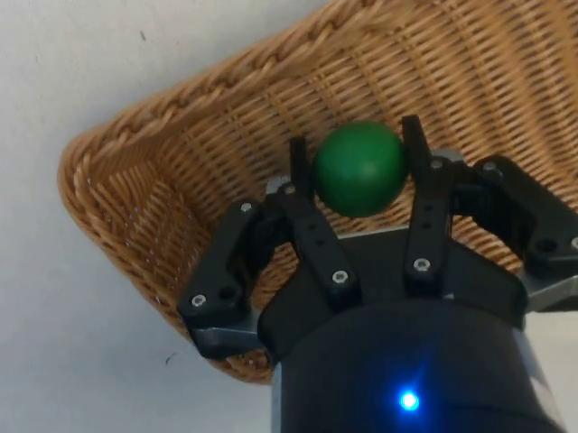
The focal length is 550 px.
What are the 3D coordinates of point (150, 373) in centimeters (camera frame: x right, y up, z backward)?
(-11.0, -11.6, -43.5)

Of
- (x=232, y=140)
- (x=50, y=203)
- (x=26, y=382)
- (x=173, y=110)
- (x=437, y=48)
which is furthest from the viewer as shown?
(x=26, y=382)

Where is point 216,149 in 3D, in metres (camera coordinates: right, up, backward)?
(-0.041, 0.042, -0.301)

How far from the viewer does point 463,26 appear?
0.268m

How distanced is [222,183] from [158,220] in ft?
0.137

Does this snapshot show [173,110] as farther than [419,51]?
No

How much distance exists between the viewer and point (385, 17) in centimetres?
22.5

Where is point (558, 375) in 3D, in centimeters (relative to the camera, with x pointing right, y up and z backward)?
(21.3, -11.9, -44.0)

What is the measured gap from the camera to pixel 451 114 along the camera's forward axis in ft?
0.960

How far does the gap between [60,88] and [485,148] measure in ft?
0.758

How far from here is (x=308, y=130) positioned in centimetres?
29.7

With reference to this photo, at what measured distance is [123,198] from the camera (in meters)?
0.280

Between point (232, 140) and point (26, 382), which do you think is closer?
point (232, 140)

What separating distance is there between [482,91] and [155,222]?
186mm

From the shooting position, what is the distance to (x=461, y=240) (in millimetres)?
331

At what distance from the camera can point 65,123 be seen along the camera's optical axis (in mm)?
305

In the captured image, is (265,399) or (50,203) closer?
(50,203)

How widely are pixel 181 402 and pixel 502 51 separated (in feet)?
1.169

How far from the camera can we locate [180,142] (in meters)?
0.298

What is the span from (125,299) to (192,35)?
7.66 inches

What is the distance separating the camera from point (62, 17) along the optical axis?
27.2cm

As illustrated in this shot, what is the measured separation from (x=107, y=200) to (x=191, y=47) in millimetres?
89

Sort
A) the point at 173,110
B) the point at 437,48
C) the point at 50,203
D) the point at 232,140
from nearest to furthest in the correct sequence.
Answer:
the point at 173,110 < the point at 437,48 < the point at 232,140 < the point at 50,203
